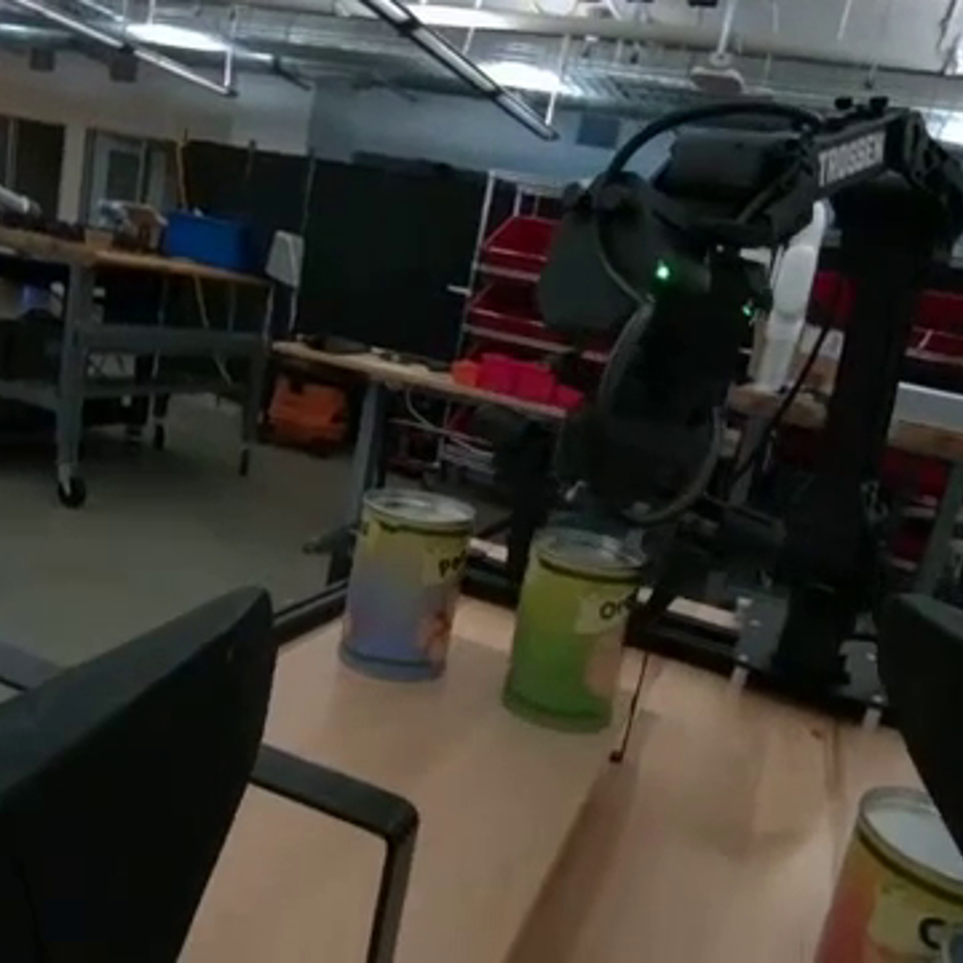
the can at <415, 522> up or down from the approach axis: down
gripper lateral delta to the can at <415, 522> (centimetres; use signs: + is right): -6.9
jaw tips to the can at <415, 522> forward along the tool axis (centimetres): 35.5
